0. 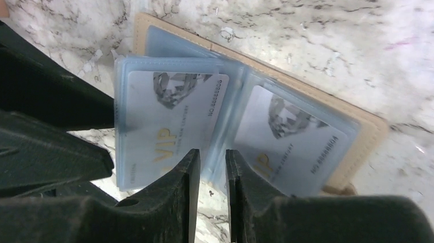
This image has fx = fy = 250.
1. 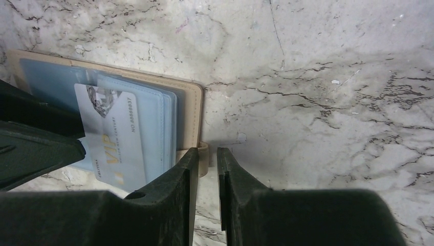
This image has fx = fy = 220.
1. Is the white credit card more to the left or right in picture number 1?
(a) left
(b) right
(a)
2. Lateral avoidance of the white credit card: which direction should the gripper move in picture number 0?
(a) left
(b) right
(a)
